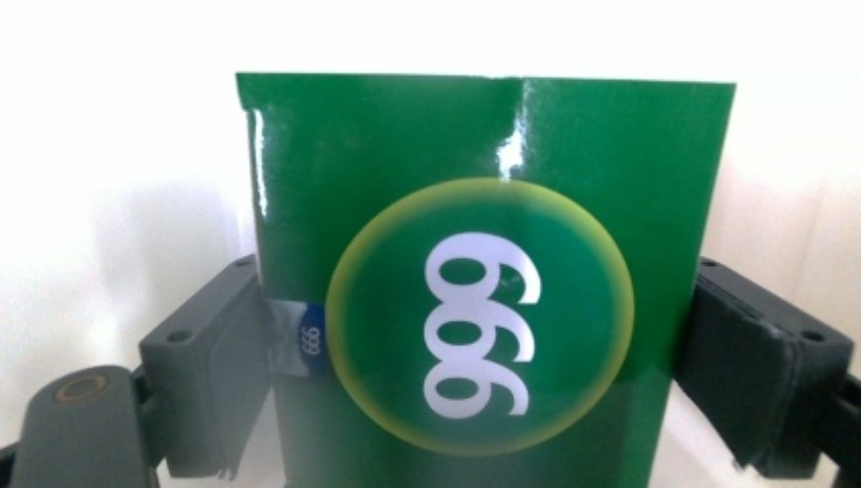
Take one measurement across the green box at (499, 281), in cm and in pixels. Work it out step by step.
Actual size ~ 7.4 cm
Edge pixels: (260, 279), (690, 284)
Apparent size = sqrt((690 - 260)**2 + (284 - 279)**2) = 430 px
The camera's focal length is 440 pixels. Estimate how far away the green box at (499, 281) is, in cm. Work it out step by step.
Depth = focal length * actual size / apparent size = 440 * 7.4 / 430 = 7.6 cm
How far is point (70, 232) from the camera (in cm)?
17.5
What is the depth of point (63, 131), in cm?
16.4
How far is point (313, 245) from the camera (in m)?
0.07
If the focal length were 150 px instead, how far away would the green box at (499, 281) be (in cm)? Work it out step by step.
Depth = focal length * actual size / apparent size = 150 * 7.4 / 430 = 2.6 cm
